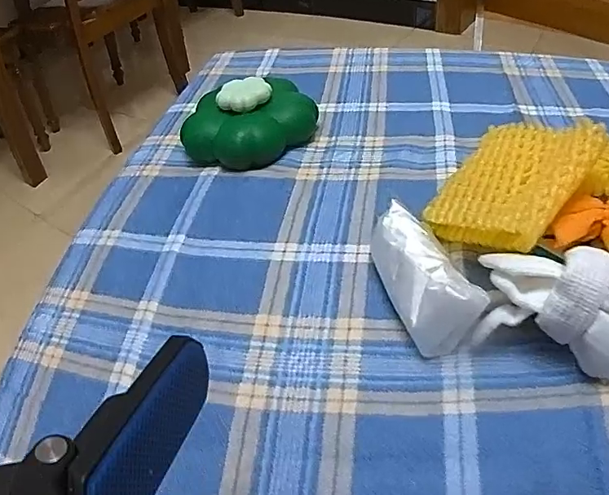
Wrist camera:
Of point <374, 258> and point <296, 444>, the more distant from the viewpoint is point <374, 258>.
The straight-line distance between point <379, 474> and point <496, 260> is 9.8 centimeters.
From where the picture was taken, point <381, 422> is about 19.1 centimeters away.
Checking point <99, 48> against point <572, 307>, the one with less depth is point <572, 307>.
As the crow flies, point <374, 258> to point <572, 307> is 10.0 centimeters.
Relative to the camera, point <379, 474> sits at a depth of 17.6 centimeters.
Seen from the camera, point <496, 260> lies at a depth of 19.5 centimeters.
